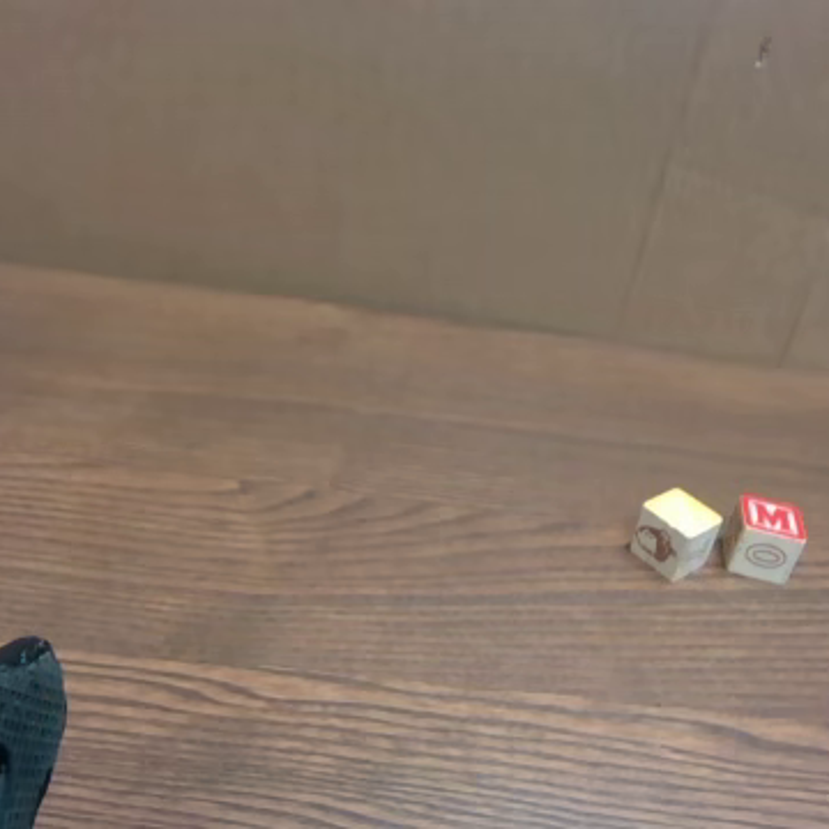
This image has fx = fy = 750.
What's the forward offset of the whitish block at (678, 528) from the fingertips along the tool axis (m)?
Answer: 0.231 m
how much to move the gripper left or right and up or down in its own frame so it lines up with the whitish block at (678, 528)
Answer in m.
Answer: 0.114 m to the right; 0.136 m down
